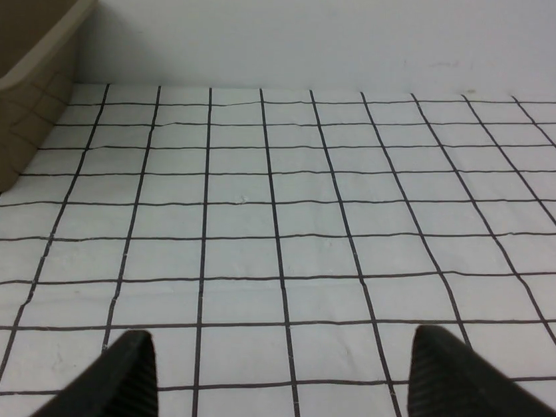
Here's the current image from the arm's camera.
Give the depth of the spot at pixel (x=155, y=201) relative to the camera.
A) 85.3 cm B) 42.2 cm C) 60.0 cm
B
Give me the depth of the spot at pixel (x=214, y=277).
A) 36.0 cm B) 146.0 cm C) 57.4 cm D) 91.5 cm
A
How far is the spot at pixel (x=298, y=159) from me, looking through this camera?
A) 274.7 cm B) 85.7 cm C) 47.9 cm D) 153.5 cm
C
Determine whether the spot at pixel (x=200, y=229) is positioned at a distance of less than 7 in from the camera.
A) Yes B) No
B
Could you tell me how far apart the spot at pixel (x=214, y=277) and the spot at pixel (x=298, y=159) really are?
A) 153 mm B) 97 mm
A
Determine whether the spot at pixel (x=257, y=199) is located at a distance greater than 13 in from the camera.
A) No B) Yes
B
